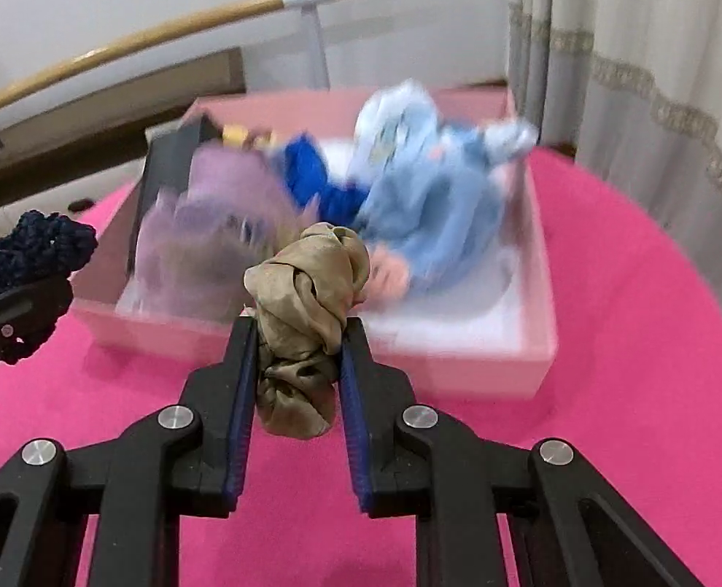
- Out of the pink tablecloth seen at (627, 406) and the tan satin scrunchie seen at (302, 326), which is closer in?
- The tan satin scrunchie
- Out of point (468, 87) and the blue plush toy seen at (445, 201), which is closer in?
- The blue plush toy seen at (445, 201)
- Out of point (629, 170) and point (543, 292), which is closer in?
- Point (543, 292)
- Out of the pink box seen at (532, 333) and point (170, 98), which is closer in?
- The pink box seen at (532, 333)
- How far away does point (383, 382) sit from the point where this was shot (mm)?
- 96 millimetres
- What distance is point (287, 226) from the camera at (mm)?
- 229 millimetres
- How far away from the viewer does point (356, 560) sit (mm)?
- 185 millimetres
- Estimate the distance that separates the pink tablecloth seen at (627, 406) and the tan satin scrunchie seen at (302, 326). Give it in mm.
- 197 millimetres
